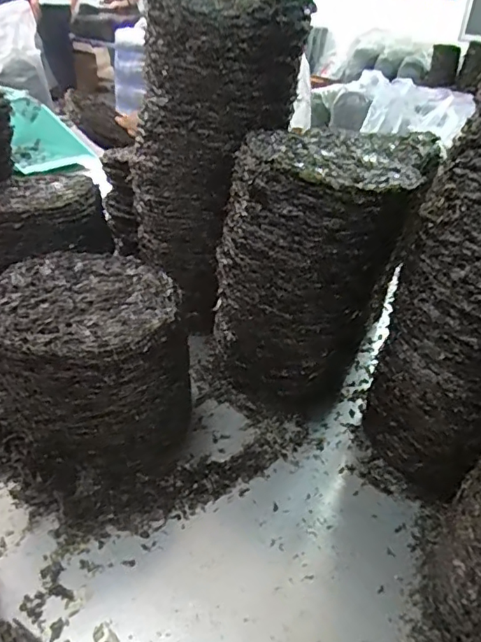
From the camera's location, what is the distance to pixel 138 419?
510mm

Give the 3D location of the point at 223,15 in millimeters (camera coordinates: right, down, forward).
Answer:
(-19, -333, 557)

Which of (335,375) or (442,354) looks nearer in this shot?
(442,354)

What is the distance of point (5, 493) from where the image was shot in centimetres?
52.8

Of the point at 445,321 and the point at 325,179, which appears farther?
the point at 325,179

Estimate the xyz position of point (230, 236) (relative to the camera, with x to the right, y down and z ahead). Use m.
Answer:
(-0.012, -0.096, 0.581)

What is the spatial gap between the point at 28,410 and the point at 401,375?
1.227ft

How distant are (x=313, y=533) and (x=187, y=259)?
15.93 inches

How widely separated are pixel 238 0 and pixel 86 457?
51.8 cm

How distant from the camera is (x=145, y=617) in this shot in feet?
1.425

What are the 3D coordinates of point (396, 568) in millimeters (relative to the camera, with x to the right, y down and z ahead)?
(149, 237, 490)

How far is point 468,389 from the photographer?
46.6cm

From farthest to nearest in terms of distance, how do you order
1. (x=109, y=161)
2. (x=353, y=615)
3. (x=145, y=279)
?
1. (x=109, y=161)
2. (x=145, y=279)
3. (x=353, y=615)

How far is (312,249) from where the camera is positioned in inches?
20.67

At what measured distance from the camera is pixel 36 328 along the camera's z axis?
1.494ft

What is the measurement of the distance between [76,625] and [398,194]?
0.488 metres

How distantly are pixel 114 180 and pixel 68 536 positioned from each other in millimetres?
643

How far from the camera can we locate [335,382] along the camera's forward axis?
2.212 ft

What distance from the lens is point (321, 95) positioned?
2477 millimetres

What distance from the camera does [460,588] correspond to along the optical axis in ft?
1.276

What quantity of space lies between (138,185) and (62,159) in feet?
2.723

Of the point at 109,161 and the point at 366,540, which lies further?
the point at 109,161

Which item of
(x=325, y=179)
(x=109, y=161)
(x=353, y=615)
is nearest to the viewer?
(x=353, y=615)
